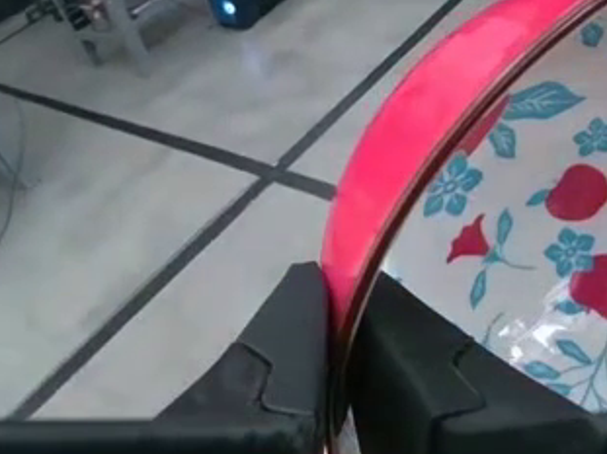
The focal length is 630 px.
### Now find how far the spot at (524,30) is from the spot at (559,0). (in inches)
~0.3 in

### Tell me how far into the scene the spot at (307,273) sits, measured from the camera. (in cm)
Close to 10.1 cm.

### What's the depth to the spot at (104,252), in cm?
The spot at (104,252) sits about 232.9 cm away.

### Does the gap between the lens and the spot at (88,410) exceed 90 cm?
Yes.

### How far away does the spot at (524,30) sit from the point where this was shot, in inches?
3.3 in, roughly.

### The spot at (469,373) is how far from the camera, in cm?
I'd say 6.9 cm.

